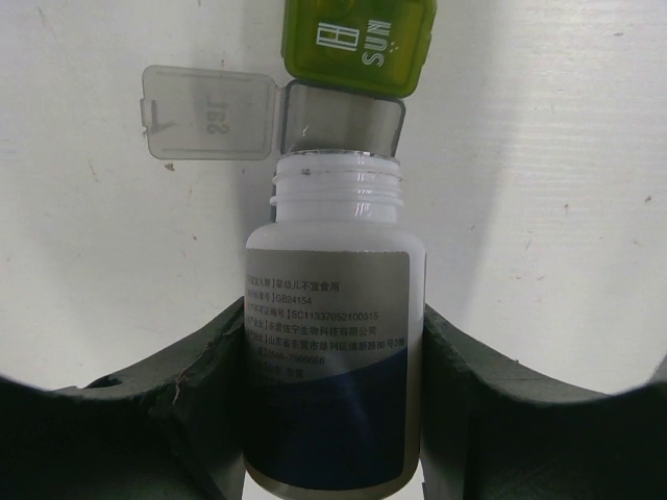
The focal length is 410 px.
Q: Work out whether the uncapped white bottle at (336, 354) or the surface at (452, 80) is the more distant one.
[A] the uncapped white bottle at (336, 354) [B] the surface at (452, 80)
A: [B]
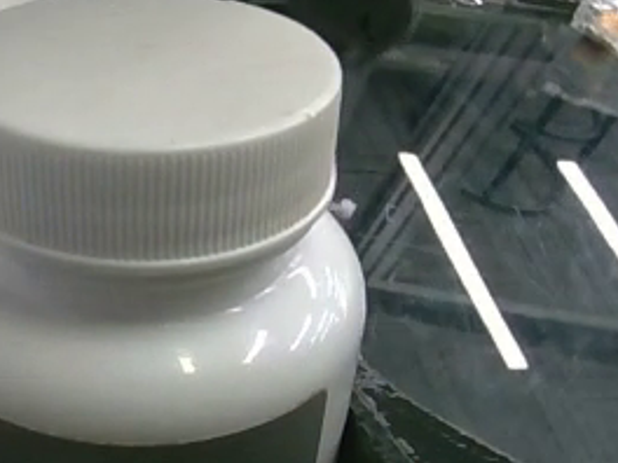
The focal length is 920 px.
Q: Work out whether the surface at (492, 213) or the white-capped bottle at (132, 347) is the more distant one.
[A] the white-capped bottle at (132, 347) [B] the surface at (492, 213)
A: [B]
